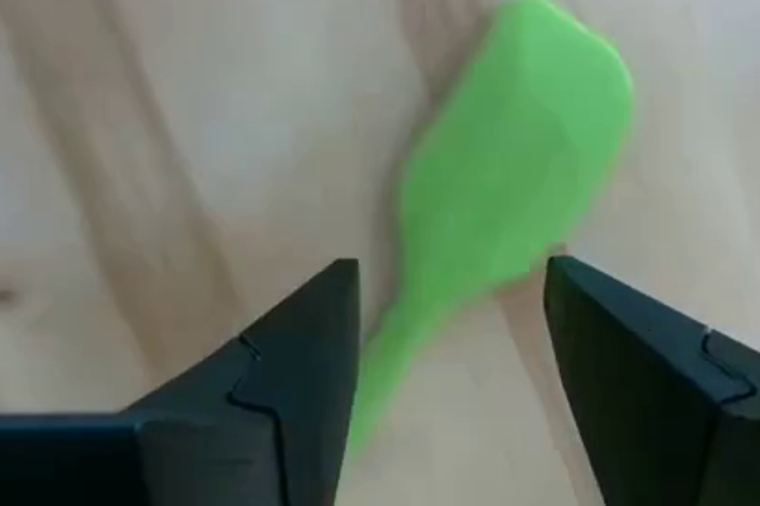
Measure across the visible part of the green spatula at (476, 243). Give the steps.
Real size ≈ 3.3 cm
Edge pixels: (400, 197), (524, 273)
Apparent size = √((524 - 400)² + (273 - 197)²) = 145 px
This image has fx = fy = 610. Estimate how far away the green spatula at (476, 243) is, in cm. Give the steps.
Depth = focal length × real size / apparent size = 610 × 3.3 / 145 = 13.9 cm
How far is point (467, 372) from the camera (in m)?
0.14
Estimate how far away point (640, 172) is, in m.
0.14
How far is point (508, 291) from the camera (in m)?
0.14
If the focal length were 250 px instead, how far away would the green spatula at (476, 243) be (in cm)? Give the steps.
Depth = focal length × real size / apparent size = 250 × 3.3 / 145 = 5.7 cm
